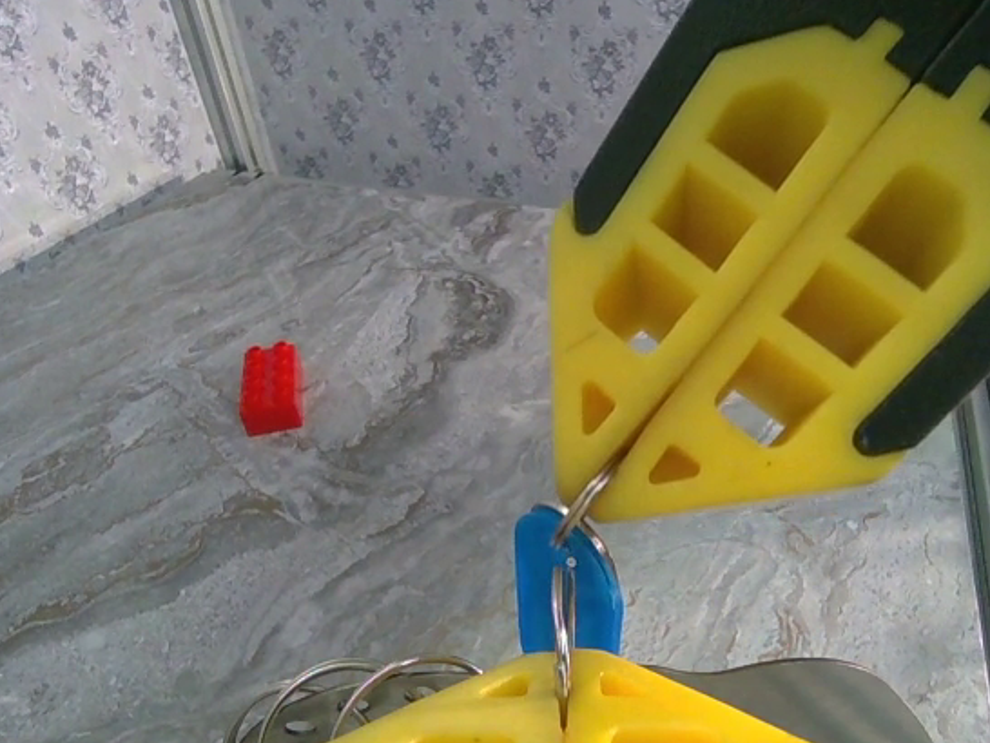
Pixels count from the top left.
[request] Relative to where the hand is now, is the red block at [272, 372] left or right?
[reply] left
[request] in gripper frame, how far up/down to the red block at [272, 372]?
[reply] down by 3.3 inches
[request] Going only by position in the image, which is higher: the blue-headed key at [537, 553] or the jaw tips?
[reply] the blue-headed key at [537, 553]
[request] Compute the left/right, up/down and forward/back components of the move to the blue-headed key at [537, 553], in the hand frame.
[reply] left by 0.1 inches, up by 0.5 inches and forward by 0.5 inches
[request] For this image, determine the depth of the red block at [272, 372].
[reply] 16.9 inches
